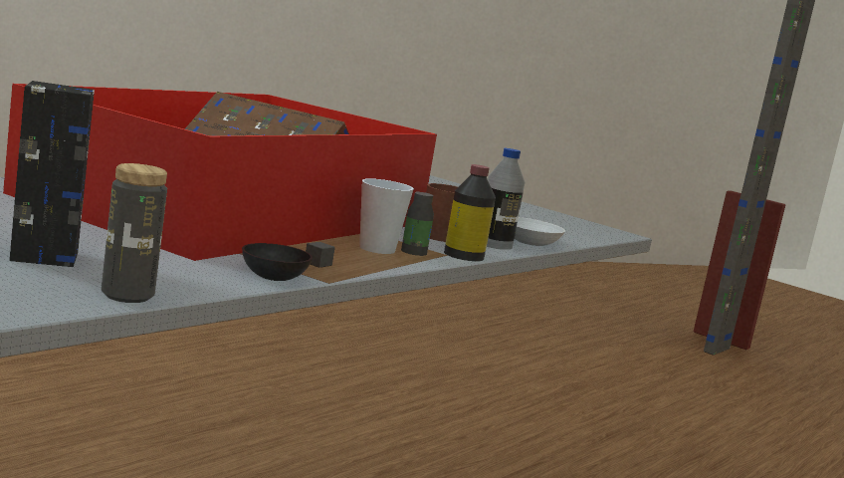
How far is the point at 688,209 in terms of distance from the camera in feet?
18.259

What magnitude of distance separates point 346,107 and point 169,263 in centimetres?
312.9

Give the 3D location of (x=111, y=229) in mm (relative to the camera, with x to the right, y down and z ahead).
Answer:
(-346, -11, 1123)

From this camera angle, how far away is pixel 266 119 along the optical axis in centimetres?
170.0

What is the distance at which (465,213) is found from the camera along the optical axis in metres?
1.627

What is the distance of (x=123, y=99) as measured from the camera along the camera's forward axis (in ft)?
5.585

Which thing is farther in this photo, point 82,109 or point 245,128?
point 245,128

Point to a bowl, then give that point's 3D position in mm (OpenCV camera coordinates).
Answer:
(273, 267), at (-192, 37, 1302)

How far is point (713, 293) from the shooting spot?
417.5cm

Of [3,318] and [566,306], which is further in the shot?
[566,306]

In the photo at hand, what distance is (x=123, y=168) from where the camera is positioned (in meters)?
1.110

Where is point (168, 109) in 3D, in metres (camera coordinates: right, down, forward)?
(-0.452, -0.232, 1.797)

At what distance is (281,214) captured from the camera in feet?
4.914

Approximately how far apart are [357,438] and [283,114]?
45.79 inches

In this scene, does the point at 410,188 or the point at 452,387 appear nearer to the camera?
the point at 410,188

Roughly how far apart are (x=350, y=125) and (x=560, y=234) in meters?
0.450

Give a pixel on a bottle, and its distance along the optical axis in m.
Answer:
(507, 200), 1.754 m

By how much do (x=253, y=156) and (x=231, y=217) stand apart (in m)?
0.090

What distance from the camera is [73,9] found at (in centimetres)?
374.9
